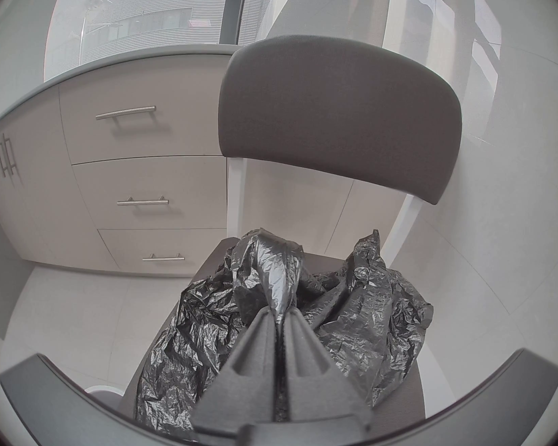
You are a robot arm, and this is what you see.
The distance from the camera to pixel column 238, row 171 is 29.6cm.
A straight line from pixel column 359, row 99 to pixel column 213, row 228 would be 47.2cm long.
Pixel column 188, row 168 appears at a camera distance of 37.9cm.
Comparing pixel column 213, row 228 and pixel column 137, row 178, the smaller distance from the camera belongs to pixel column 137, row 178.
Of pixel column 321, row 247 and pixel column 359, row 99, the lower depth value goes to pixel column 359, row 99.
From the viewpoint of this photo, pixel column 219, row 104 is 22.3cm away.
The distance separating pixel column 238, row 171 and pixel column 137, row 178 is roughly 29.1cm.
